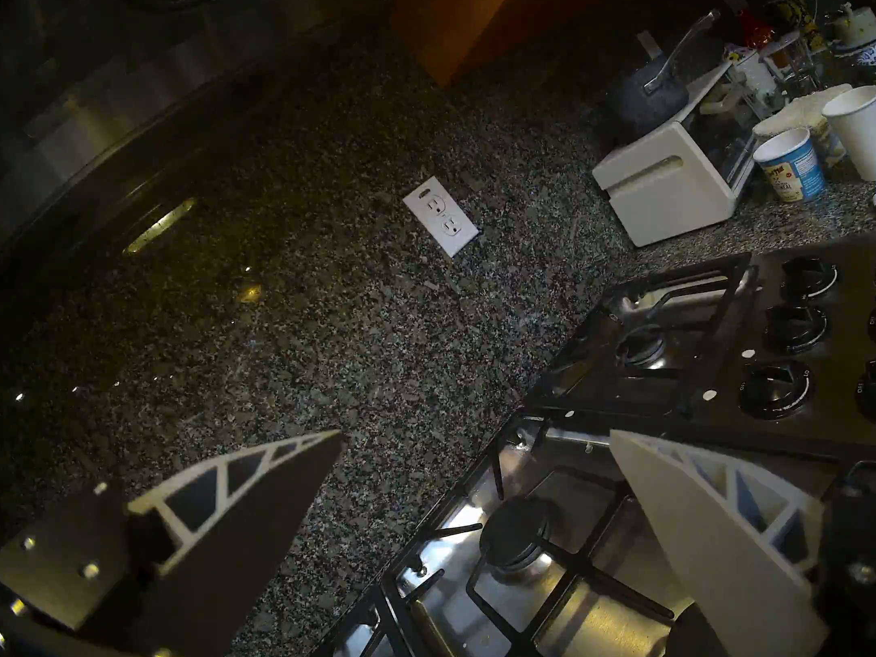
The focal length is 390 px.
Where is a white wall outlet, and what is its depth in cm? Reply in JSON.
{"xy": [430, 201], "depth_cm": 59.2}
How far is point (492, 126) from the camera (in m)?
0.656
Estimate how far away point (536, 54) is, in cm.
71.8
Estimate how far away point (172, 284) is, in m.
0.432
